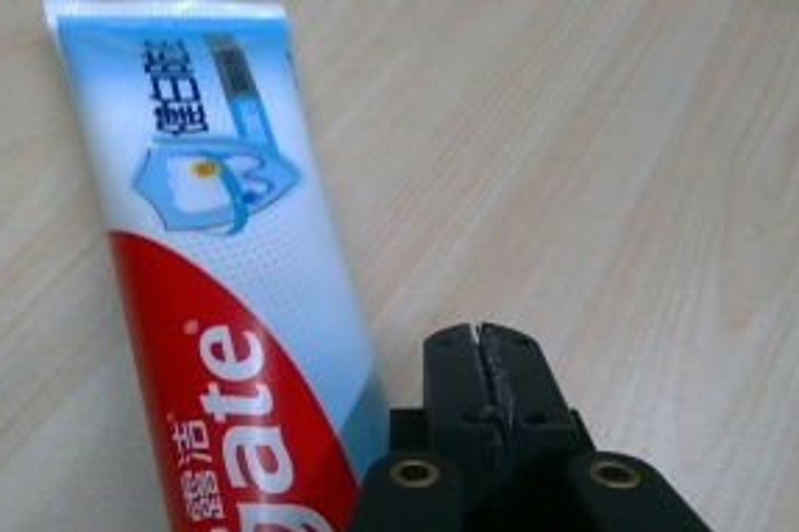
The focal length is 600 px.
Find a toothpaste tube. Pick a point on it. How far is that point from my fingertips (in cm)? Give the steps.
Where the fingertips would meet: pixel (478, 369), depth ~ 11.2 cm
Toothpaste tube: pixel (265, 405), depth ~ 10.4 cm
Ahead = object depth - fingertip depth = 10.4 - 11.2 = -0.8 cm
Right of the fingertips ~ -3.7 cm
Down from the fingertips ~ 0.6 cm
Straight-line distance = sqrt(ahead**2 + right**2 + down**2) = sqrt((-0.8)**2 + (-3.7)**2 + 0.6**2) = 3.8 cm
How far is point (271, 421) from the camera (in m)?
0.103
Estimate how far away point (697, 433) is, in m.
0.144
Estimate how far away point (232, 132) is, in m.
0.128
